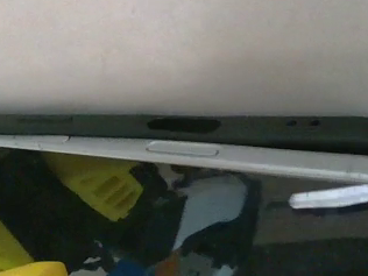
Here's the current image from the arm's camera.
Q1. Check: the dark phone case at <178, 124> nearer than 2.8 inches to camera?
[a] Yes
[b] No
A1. b

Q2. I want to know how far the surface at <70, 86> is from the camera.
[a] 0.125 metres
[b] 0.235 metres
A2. a

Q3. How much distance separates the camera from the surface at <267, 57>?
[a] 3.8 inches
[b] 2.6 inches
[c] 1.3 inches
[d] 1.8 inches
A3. a

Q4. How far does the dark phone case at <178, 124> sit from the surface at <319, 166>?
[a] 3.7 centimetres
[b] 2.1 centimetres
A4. a

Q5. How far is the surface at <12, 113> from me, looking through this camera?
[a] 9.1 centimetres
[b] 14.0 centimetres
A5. b

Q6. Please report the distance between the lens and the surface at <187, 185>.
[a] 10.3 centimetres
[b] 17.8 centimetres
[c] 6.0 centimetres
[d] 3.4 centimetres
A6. a

